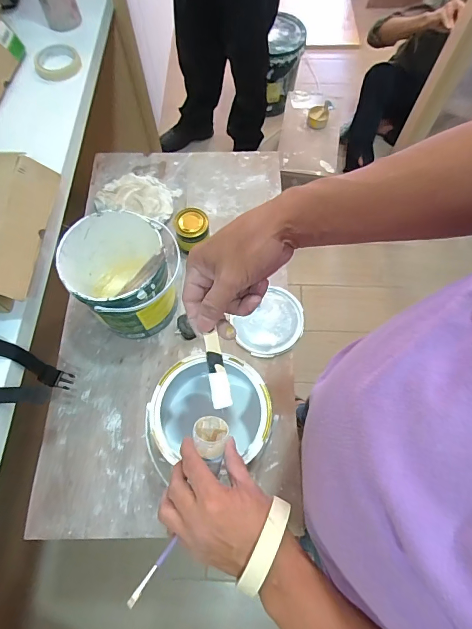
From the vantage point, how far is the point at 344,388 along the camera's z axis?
30.0 cm

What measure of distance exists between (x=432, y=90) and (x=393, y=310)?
83.3 centimetres

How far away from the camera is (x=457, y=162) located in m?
0.33

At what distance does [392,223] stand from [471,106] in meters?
1.55

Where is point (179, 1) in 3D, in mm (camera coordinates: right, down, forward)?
(-187, -1035, 1223)

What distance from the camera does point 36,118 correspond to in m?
0.80

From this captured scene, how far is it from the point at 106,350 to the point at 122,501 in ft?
0.92

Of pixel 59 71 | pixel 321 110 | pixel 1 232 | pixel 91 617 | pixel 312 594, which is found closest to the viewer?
pixel 312 594

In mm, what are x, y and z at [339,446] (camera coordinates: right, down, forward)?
(76, 97, 272)

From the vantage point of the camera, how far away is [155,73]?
1529mm

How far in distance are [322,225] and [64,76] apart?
31.52 inches

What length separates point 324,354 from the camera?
4.599 ft

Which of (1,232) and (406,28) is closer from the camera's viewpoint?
(1,232)

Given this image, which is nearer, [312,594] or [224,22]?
[312,594]

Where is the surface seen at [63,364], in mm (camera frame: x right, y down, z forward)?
(-344, 100, 738)

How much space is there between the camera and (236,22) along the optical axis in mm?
1264

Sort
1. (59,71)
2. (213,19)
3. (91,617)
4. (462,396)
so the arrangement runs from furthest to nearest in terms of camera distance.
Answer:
(213,19) → (91,617) → (59,71) → (462,396)

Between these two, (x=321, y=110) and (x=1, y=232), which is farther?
(x=321, y=110)

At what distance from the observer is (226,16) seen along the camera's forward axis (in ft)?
4.10

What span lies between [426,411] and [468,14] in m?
1.39

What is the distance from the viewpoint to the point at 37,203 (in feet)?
2.03

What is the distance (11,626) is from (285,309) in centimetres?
128.0

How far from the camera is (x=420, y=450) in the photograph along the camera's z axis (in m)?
0.21
